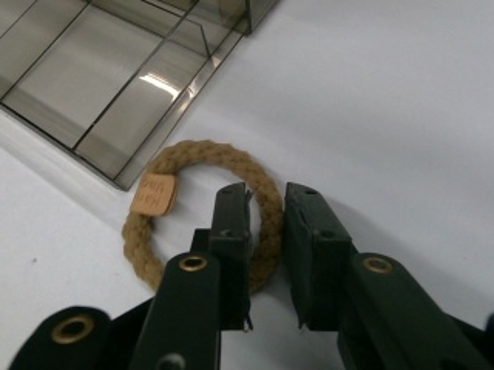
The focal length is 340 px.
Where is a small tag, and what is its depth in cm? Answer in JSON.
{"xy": [153, 202], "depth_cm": 11.2}
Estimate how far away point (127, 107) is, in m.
0.138
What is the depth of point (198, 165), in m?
0.112
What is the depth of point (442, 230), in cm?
10.3
